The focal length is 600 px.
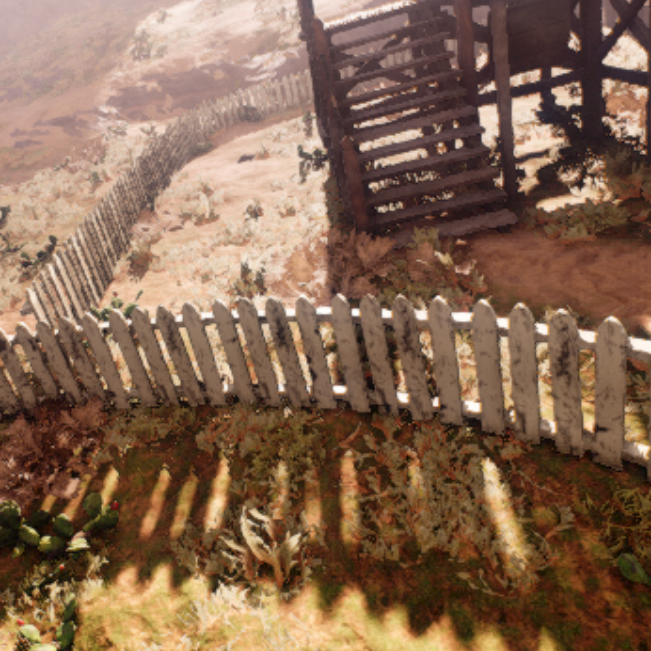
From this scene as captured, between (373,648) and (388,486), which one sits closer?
(373,648)

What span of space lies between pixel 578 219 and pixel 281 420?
13.5 feet

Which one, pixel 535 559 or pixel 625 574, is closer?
pixel 625 574

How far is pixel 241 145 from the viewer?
15.2 m

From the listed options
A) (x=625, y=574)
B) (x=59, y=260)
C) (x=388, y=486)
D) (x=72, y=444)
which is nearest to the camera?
(x=625, y=574)

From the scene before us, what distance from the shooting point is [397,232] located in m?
7.64

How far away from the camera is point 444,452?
431 cm

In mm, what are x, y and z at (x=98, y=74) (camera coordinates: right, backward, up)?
(-10237, -25597, 11330)

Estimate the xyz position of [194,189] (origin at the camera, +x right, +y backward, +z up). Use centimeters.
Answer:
(-271, -1198, 279)

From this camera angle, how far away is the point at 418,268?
19.9ft

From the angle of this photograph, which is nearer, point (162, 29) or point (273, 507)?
point (273, 507)

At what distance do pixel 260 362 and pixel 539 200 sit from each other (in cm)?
468

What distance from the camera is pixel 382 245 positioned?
6381 mm

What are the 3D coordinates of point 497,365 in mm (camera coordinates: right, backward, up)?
(1061, -4098, -255)

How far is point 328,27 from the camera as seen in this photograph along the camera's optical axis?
28.5 feet

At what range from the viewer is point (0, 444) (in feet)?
17.9

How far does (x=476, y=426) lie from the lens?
4574 mm

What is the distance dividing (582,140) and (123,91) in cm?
1991

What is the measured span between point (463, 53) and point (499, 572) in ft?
21.4

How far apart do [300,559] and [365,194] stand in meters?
4.85

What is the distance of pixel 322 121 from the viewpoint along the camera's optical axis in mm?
10372

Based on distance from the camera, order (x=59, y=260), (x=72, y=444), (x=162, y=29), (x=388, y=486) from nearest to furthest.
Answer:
(x=388, y=486) < (x=72, y=444) < (x=59, y=260) < (x=162, y=29)

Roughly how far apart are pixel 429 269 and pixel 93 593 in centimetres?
412
